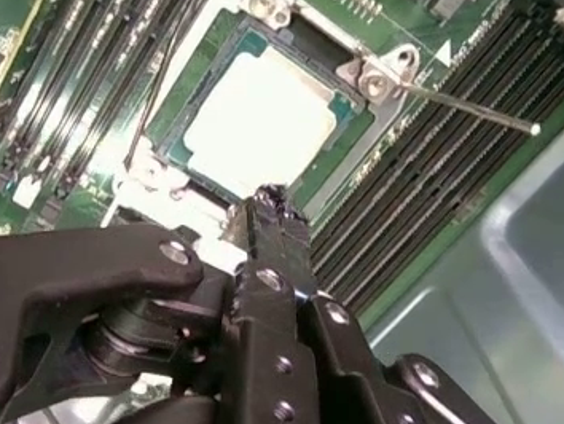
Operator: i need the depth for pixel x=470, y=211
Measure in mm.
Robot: 250 mm
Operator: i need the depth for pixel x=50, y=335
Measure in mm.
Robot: 92 mm
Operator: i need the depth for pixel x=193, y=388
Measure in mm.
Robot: 110 mm
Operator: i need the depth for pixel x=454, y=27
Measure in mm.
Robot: 221 mm
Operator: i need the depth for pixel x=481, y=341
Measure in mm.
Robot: 215 mm
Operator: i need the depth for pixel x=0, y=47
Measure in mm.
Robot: 212 mm
